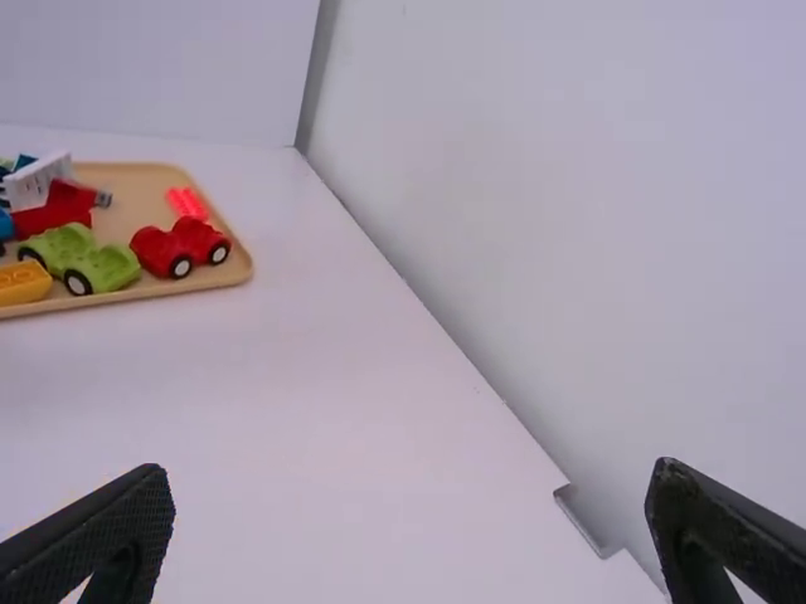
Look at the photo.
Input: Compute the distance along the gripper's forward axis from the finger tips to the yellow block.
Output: 0.305 m.
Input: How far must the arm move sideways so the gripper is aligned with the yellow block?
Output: 0.318 m to the left.
